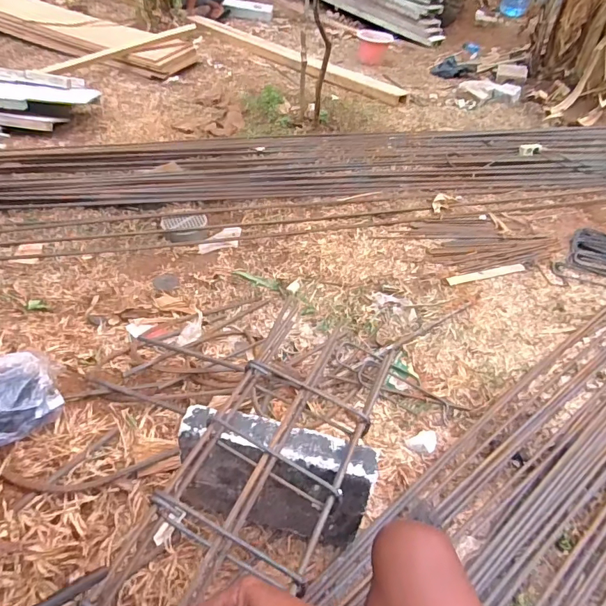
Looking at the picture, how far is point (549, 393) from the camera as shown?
3.980ft

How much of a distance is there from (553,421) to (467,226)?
1042 mm

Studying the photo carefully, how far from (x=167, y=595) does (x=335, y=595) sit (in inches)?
11.74

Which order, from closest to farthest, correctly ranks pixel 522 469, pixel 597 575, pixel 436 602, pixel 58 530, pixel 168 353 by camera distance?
1. pixel 436 602
2. pixel 58 530
3. pixel 597 575
4. pixel 522 469
5. pixel 168 353

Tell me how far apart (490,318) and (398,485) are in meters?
0.712

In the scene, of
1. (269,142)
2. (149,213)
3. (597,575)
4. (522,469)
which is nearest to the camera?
(597,575)

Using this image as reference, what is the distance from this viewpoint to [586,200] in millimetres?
2344

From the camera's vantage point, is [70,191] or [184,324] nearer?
[184,324]

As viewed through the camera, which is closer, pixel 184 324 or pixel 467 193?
pixel 184 324

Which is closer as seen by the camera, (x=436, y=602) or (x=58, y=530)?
(x=436, y=602)

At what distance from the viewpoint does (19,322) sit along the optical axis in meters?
1.182

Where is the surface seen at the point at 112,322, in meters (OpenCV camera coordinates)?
(-0.563, 0.059, 1.313)

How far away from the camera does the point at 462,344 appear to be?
1373mm

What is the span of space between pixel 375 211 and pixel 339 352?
0.898 m

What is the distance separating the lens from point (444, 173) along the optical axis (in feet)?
7.685

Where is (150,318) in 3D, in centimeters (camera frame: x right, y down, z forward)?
(-45.6, 4.7, 133.2)

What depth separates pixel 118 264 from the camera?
1.581 meters

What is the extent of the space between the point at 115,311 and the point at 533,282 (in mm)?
1469

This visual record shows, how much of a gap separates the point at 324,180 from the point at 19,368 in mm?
1651

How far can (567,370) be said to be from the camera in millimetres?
1277

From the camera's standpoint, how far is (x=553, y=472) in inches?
40.79

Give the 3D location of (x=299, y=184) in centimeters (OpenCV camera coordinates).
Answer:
(-1.9, -57.7, 216.2)

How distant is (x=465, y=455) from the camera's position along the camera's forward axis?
3.460 feet
